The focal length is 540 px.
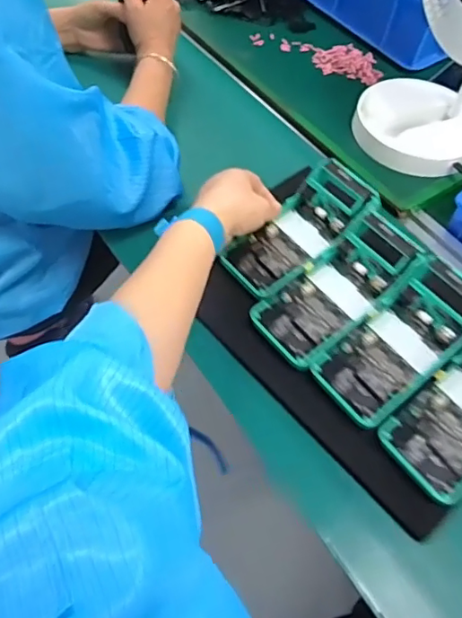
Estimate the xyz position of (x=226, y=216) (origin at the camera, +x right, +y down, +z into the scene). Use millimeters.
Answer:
(-4, -87, 483)

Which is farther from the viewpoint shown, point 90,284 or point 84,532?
point 90,284

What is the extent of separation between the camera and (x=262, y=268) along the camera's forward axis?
22.25 inches

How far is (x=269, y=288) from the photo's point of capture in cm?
55.3

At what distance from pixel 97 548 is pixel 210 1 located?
0.84 metres

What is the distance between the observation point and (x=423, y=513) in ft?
1.50

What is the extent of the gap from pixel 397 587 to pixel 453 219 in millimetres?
390

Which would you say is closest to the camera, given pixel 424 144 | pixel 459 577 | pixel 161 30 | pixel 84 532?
pixel 84 532

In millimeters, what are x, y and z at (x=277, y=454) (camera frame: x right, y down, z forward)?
(39, 122, 486)

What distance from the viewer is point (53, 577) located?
8.04 inches

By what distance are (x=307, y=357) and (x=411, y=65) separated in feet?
1.66

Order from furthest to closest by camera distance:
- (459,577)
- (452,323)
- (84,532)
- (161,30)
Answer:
(161,30)
(452,323)
(459,577)
(84,532)

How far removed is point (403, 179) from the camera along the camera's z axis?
2.161ft

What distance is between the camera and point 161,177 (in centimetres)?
56.5

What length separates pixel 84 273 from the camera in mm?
725

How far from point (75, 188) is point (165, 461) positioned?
1.032 ft

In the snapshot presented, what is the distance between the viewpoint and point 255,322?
0.53m

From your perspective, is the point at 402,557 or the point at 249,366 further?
the point at 249,366

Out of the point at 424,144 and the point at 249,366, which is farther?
the point at 424,144

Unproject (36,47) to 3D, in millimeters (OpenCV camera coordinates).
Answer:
(-163, -220, 419)

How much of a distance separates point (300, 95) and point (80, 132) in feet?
1.27

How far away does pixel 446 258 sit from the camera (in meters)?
0.63

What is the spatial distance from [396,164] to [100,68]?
1.507 ft
